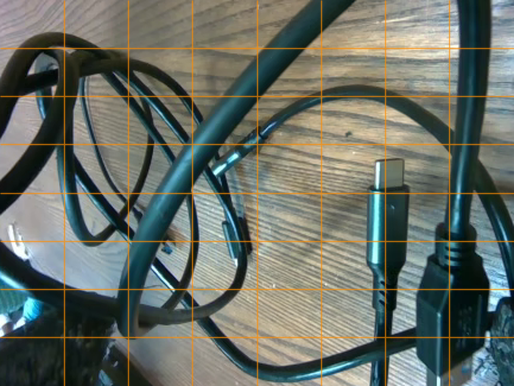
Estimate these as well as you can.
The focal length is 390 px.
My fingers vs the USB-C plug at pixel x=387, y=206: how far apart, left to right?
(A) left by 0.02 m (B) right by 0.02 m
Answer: (B) right by 0.02 m
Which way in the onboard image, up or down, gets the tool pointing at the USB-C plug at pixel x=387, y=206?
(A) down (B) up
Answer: (B) up
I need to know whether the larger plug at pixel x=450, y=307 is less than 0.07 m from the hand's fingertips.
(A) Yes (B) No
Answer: (A) Yes
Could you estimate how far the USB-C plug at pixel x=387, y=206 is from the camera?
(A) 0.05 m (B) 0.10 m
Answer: (B) 0.10 m
